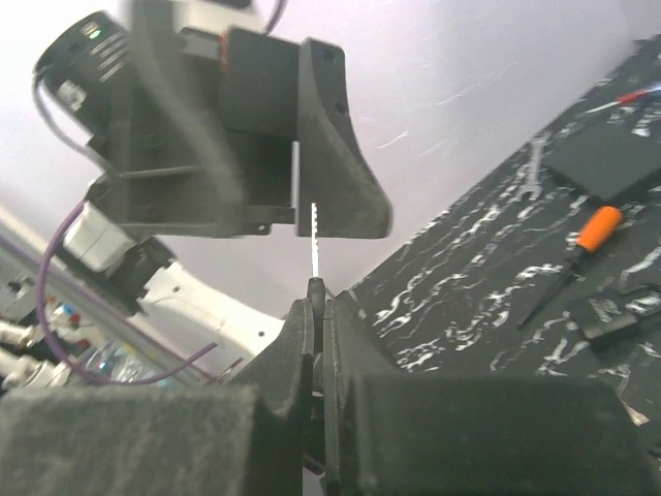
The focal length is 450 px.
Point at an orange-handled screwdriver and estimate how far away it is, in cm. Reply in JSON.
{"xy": [602, 224], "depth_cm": 52.1}
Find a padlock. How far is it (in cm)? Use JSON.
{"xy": [608, 314], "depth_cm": 43.6}
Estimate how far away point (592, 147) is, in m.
0.627
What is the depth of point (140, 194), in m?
0.187
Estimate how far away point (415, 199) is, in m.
0.833
